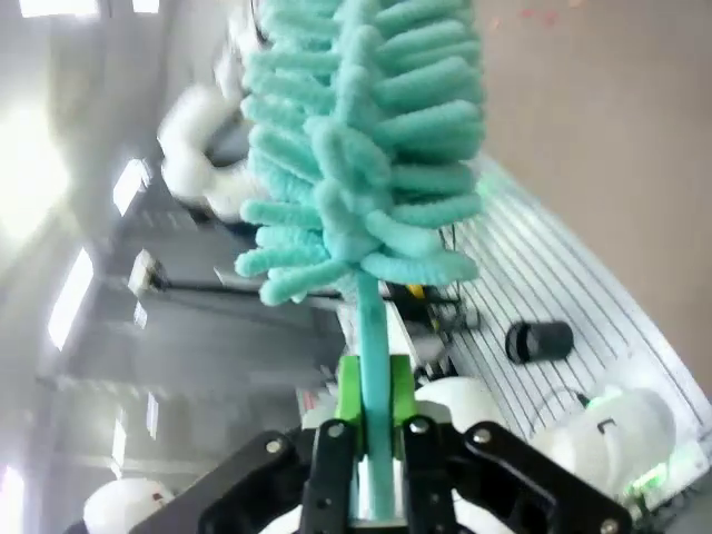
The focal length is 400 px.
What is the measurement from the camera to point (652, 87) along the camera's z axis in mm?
346

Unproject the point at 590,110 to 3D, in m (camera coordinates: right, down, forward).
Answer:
(0.316, -0.224, 0.447)

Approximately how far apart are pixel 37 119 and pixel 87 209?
134.6 cm

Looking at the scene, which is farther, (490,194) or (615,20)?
(490,194)

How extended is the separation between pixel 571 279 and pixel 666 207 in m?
0.308

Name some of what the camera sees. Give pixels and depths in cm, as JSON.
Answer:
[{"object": "teal duster", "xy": [363, 167], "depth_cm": 10.5}]

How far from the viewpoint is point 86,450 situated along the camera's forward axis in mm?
2023

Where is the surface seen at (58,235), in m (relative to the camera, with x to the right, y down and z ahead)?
(-2.289, -0.312, 2.463)

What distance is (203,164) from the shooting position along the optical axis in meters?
0.852

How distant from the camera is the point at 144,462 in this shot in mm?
2155

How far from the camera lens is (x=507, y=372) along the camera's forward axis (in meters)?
0.768

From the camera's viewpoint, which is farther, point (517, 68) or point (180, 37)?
point (180, 37)

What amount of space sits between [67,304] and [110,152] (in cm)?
162.4

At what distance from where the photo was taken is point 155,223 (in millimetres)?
4121

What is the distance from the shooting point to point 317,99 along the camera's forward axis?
111 mm

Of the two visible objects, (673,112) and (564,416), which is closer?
(673,112)

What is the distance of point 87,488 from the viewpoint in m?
1.833

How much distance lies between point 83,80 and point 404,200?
3466 mm
